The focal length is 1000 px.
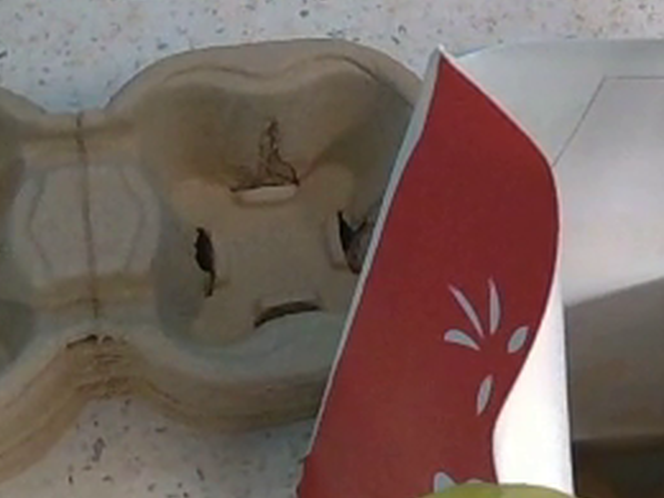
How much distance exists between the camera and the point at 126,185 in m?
0.281

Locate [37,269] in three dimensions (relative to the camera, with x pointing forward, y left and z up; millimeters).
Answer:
(269, 74, -5)

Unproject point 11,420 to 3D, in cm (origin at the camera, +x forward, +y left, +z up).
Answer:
(26.4, 7.8, -4.2)

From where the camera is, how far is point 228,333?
0.309m

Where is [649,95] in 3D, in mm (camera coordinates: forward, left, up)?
(169, -56, 27)

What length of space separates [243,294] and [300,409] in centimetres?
4.6

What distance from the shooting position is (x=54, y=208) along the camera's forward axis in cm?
27.6

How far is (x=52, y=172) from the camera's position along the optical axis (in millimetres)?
281

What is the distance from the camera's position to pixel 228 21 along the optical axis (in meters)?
0.412

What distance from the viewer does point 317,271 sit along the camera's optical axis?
0.321 m

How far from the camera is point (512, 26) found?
423mm

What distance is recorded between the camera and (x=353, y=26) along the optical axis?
0.416 m

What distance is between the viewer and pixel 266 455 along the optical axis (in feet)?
1.138
